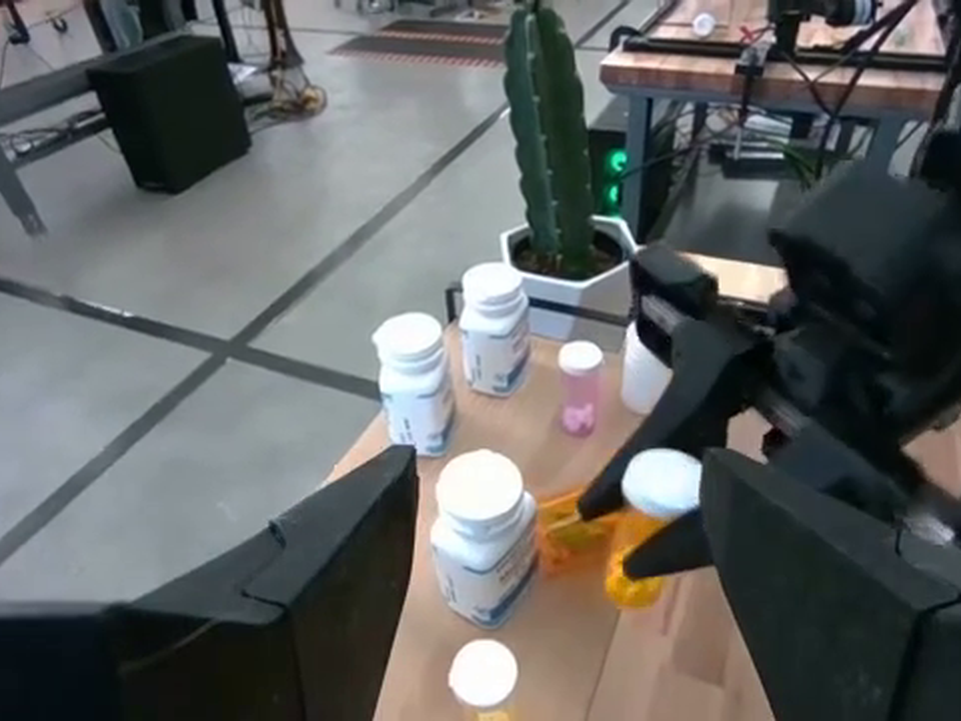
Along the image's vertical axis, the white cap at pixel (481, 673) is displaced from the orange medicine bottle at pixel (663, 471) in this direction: down.
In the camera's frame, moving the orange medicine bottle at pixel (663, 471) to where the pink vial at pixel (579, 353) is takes 0.9 centimetres to the left, 4.3 centimetres up and 19.1 centimetres forward.
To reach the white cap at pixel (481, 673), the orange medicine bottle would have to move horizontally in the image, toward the left.
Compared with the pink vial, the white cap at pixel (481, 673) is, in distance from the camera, closer.
